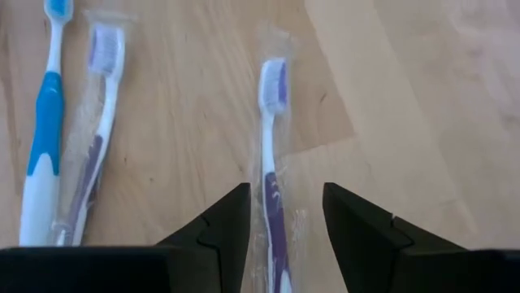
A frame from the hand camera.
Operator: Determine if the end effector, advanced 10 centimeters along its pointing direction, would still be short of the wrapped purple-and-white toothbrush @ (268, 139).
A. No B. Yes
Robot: A. No
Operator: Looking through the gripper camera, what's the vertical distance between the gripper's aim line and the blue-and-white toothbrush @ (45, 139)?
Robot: up: 1.0 centimeters
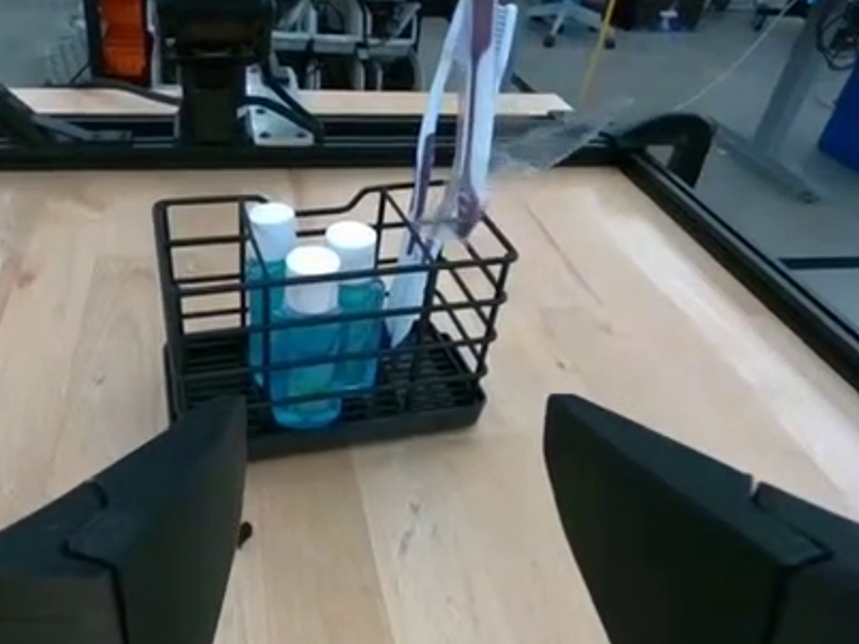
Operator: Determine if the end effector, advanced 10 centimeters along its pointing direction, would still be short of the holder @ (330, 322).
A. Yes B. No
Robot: A. Yes
